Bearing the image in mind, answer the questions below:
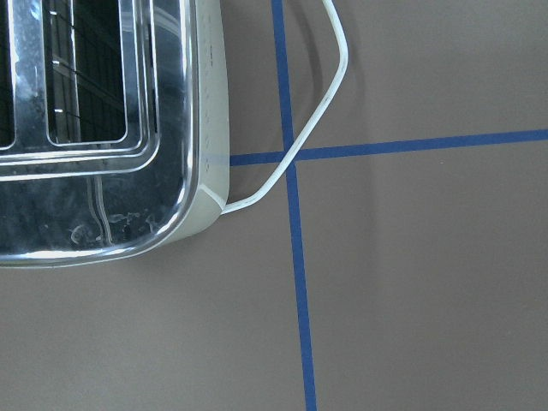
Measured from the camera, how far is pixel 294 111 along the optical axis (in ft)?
1.209

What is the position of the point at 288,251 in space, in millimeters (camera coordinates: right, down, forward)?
(13, 41, 369)

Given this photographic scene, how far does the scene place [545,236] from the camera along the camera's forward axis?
0.369 m

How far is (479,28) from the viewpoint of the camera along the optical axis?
1.212 feet

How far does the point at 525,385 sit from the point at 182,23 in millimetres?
418

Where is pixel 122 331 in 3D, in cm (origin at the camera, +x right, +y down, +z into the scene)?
(-14.1, 11.5, 36.8)

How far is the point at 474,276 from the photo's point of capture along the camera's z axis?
369mm

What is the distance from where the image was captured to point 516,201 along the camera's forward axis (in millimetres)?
369

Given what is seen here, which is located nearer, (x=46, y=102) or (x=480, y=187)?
(x=46, y=102)

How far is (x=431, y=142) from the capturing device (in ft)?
1.211

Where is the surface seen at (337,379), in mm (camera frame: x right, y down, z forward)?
(59, 160, 369)

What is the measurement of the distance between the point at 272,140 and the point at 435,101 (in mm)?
156

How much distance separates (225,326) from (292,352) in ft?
0.218

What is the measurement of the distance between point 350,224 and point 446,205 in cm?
9.1

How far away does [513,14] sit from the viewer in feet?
1.213

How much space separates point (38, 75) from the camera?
0.615 ft

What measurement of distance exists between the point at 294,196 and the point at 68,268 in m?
0.221

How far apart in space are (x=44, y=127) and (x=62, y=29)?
0.196ft

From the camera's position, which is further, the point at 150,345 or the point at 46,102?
the point at 150,345

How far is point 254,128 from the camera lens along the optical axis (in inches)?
14.51

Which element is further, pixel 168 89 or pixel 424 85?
pixel 424 85
